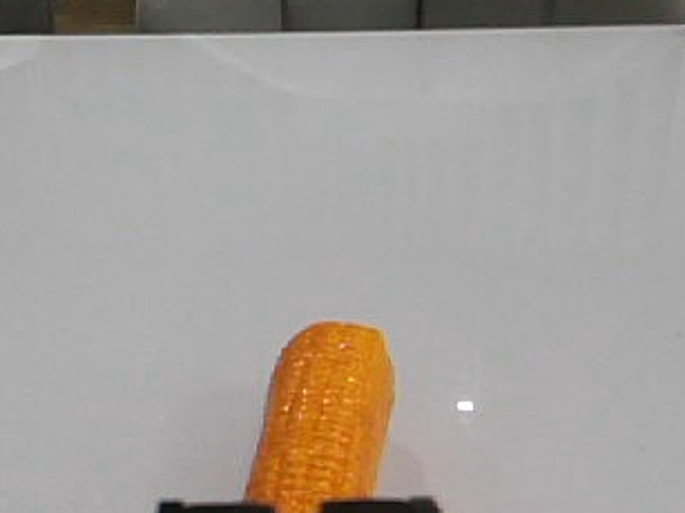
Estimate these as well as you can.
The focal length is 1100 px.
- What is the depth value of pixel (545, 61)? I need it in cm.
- 79.9 centimetres
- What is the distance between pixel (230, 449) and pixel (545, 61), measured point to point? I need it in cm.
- 48.3 centimetres
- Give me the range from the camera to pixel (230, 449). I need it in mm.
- 406 millimetres
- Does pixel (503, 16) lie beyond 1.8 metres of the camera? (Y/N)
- N
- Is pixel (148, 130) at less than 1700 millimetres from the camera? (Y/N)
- Y
